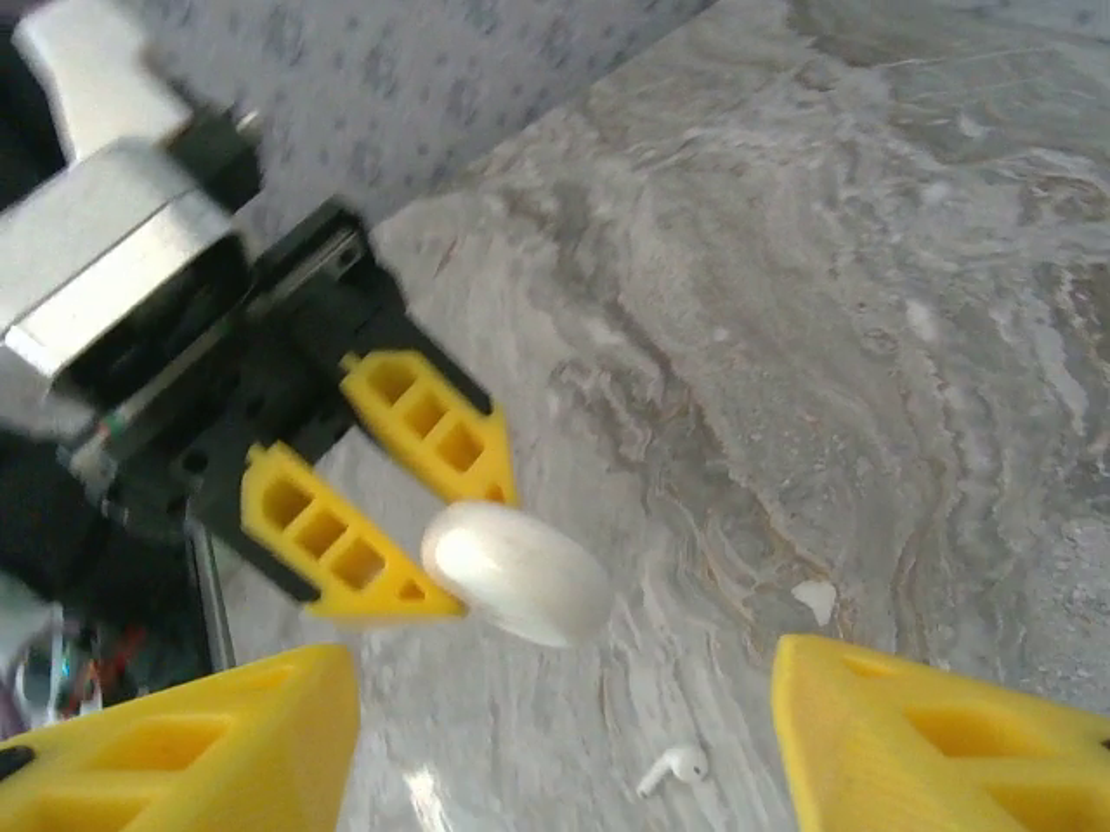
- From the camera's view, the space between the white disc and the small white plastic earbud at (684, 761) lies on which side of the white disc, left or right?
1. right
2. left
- 1
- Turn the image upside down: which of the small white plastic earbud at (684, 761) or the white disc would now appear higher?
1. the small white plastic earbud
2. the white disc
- 1
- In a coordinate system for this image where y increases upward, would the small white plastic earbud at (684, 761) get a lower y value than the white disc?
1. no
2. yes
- 2
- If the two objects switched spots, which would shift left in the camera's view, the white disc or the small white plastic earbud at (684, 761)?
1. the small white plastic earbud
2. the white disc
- 1
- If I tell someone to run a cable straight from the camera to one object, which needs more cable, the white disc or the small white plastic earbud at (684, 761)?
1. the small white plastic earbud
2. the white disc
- 1
